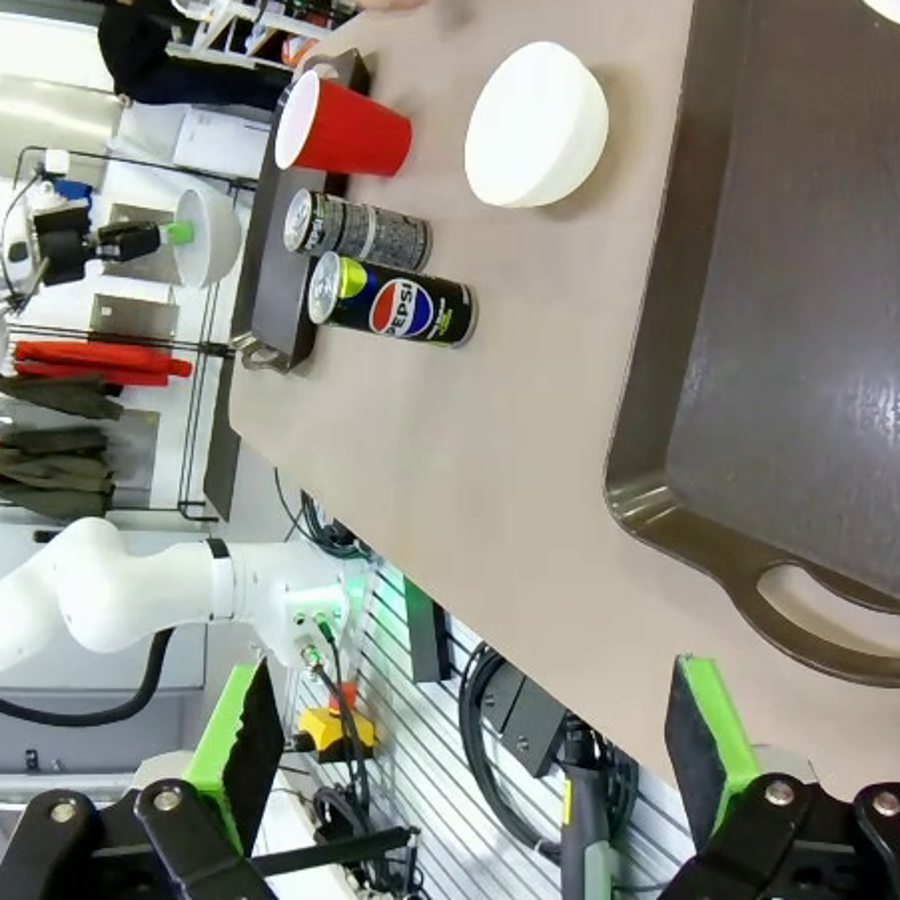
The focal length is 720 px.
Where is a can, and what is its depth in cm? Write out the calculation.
Pixel: (388, 302)
Edges: (310, 286), (476, 314)
Span in pixels = √((476 - 310)² + (314 - 286)²) = 168 px
Actual span ≈ 12.4 cm
Distance from the camera = focal length · actual span / span in pixels = 720 · 12.4 / 168 = 53.1 cm
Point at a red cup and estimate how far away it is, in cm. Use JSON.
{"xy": [340, 132], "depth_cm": 59.6}
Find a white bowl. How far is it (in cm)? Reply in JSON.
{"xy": [539, 122], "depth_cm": 40.0}
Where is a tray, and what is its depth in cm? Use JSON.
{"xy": [859, 394], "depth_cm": 27.6}
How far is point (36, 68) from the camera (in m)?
3.294
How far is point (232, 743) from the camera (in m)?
0.106
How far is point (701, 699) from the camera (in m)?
0.111
